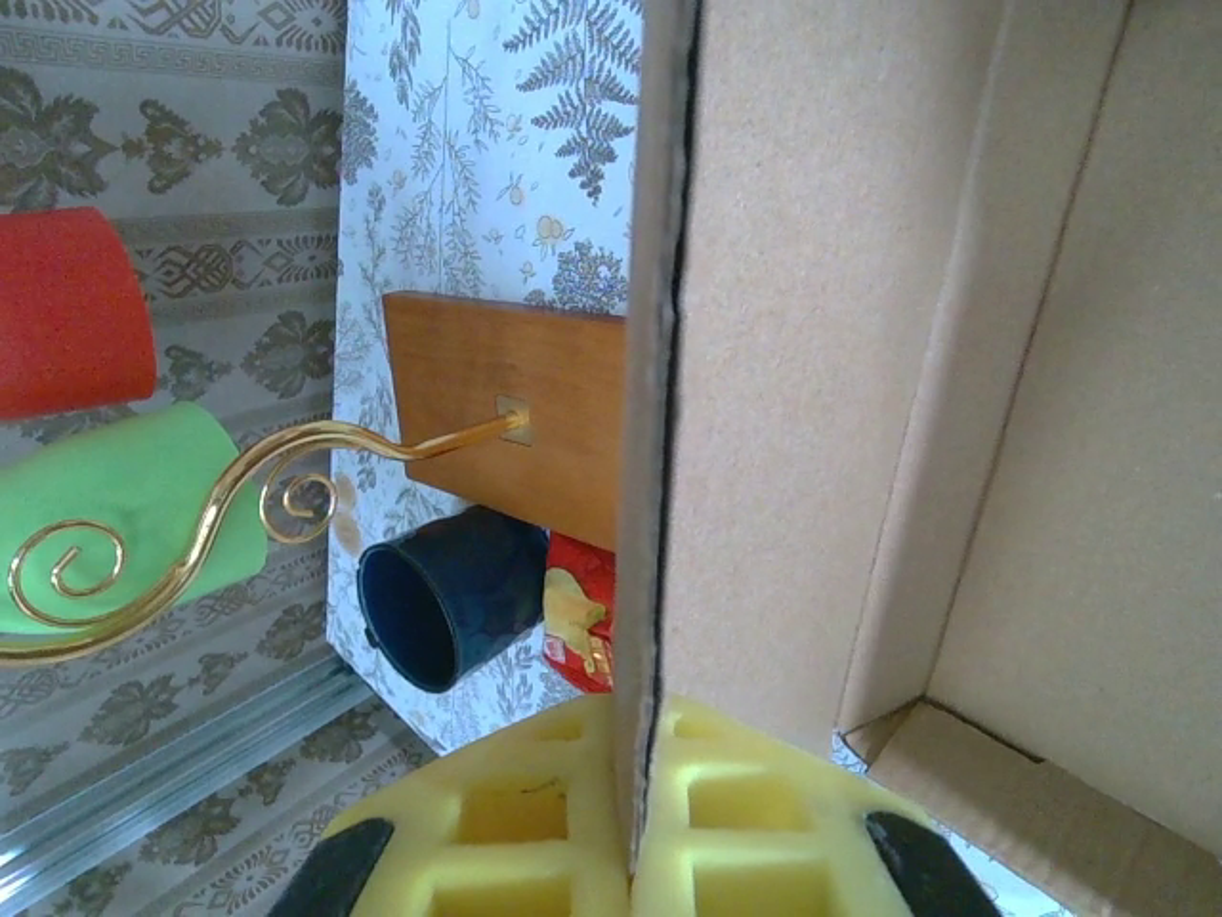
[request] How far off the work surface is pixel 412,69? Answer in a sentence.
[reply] Its height is 0.0cm.
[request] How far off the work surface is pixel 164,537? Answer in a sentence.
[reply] Its height is 19.5cm.
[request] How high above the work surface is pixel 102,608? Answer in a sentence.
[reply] It's 22.2cm up.
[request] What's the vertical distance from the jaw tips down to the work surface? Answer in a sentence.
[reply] I'd estimate 22.5cm.
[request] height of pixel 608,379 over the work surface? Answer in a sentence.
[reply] It's 1.8cm up.
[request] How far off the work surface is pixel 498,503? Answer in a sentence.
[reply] It's 1.8cm up.
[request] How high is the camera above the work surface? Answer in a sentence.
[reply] The camera is at 28.4cm.
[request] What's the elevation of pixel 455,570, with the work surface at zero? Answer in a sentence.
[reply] Its height is 6.9cm.
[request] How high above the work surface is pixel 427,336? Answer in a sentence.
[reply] Its height is 1.8cm.
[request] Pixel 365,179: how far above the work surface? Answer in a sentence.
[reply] Its height is 0.0cm.
